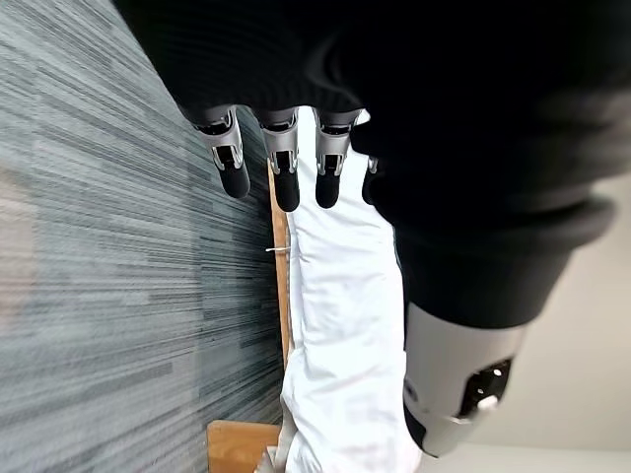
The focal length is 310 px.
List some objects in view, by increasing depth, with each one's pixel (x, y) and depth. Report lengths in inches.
1. white bed sheet: [341, 400]; 26.2 in
2. wooden bed frame: [233, 446]; 31.4 in

